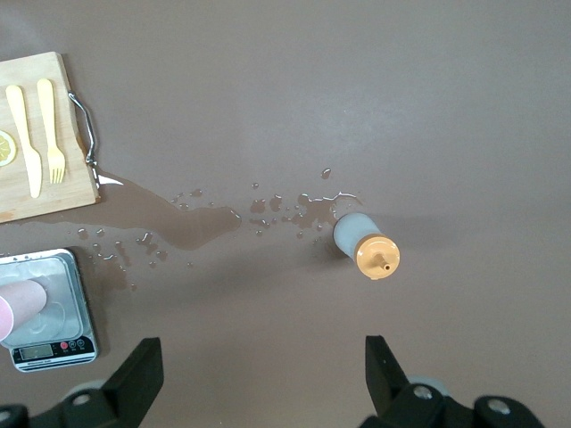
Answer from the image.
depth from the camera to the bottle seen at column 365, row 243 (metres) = 0.42
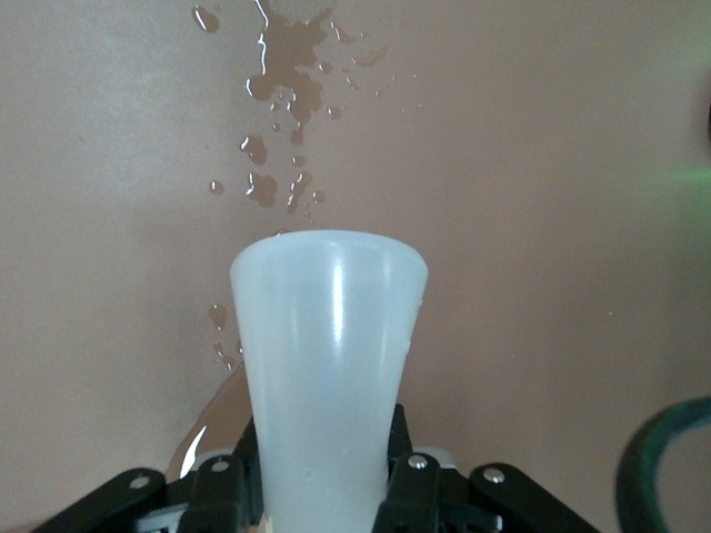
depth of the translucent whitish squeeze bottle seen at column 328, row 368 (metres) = 0.12
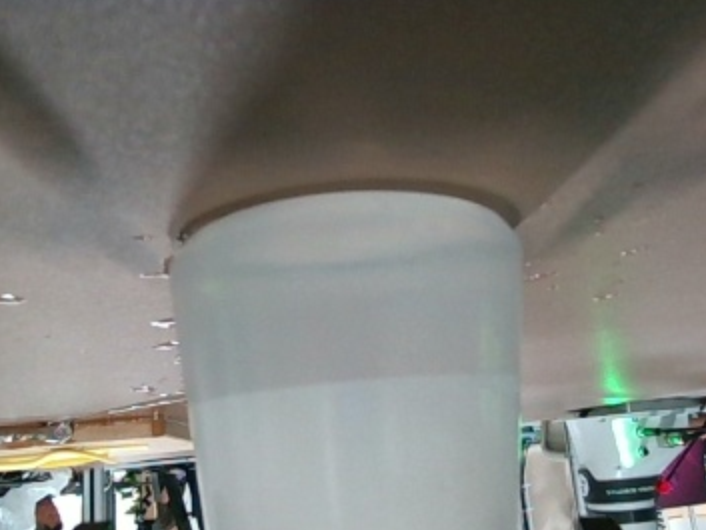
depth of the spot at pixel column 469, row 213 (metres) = 0.14
